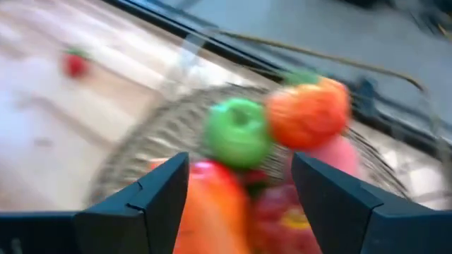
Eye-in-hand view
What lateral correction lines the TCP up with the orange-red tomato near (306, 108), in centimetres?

6.1 cm right

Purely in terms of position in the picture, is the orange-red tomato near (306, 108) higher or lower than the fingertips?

higher

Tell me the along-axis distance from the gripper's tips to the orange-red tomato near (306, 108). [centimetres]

10.1 cm

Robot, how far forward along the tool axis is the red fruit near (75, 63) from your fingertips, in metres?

0.262 m

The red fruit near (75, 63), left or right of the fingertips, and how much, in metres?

0.238 m left

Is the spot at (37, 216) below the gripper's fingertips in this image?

yes

